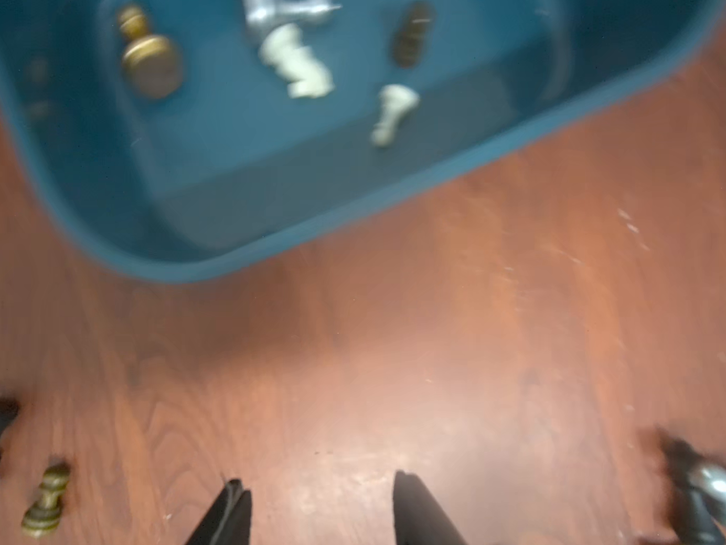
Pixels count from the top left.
Prompt: to reach the gold pawn at x=41, y=521 the gripper should move how much each direction in its frame
Measure in centimeters. Just the number. Count right and down and forward as positive.
Response: [-13.9, +8.6, +4.1]

